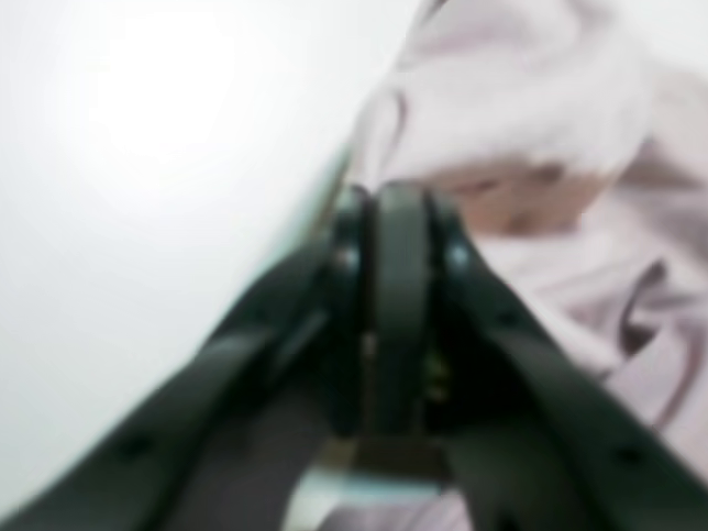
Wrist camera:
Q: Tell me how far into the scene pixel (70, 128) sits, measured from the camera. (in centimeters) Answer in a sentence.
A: I'd estimate 15.8 centimetres.
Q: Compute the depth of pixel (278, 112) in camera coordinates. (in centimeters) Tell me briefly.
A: 18.2 centimetres or so.
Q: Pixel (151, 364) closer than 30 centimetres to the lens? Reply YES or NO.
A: YES
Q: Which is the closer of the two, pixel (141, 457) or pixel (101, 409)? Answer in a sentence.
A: Pixel (141, 457) is closest.
